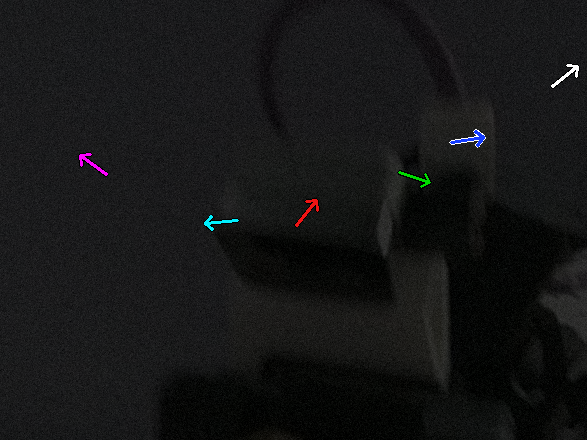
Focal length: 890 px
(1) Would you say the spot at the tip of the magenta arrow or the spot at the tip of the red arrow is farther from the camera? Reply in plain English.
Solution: From the camera's viewpoint, the farther of the spot at the tip of the magenta arrow and the spot at the tip of the red arrow is the spot at the tip of the magenta arrow.
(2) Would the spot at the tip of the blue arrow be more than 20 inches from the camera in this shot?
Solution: No.
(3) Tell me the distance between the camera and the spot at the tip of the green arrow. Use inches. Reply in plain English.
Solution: The camera sees the spot at the tip of the green arrow at a depth of 8.5 inches.
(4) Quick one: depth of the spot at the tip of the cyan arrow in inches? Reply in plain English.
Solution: The range from the camera to the spot at the tip of the cyan arrow is 29.6 inches.
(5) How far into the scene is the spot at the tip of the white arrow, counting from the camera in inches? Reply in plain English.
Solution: By my estimate, the spot at the tip of the white arrow is 30.2 inches from the camera.
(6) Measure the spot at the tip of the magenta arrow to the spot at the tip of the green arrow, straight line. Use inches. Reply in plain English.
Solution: The estimated distance from the spot at the tip of the green arrow to the spot at the tip of the magenta arrow is 21.1 inches.
